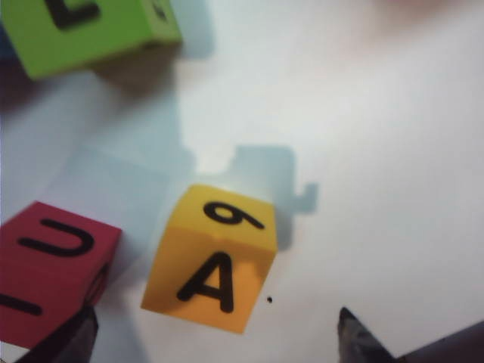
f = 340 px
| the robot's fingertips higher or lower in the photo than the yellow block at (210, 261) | lower |
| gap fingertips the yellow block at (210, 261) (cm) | 5.7 |
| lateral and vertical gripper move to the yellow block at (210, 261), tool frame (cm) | 0.8 to the left and 2.5 down |
